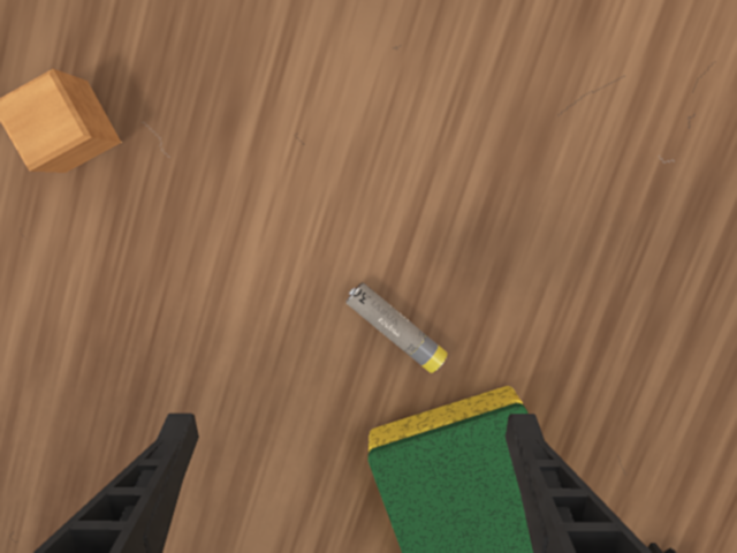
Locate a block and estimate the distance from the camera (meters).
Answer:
[57, 122], 0.194 meters

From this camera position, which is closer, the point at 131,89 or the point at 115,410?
the point at 131,89

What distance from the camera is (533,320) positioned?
0.226m

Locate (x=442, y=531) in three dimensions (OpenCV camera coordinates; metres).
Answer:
(0.028, 0.096, 0.214)

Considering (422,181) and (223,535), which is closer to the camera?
(422,181)

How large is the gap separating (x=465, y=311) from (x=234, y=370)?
0.319ft

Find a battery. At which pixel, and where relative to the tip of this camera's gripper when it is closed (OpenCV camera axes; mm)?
[396,327], offset (15, -15, 84)

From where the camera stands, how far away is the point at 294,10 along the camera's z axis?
21.0 cm

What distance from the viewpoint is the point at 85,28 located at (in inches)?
8.40

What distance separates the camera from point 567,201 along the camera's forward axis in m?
0.218

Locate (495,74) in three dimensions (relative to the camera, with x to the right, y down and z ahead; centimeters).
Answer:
(4.8, -7.5, 21.2)

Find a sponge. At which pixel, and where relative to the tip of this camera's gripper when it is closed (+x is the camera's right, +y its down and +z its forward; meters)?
(453, 477), offset (0.035, 0.040, 0.077)

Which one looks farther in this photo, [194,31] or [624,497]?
[624,497]

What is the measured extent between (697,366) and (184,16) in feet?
0.790

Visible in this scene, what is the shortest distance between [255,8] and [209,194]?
0.233 ft

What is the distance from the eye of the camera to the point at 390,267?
8.82 inches

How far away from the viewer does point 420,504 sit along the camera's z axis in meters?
0.213

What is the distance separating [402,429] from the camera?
0.222 meters

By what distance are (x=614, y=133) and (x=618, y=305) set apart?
0.219ft

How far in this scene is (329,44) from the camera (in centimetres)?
21.2
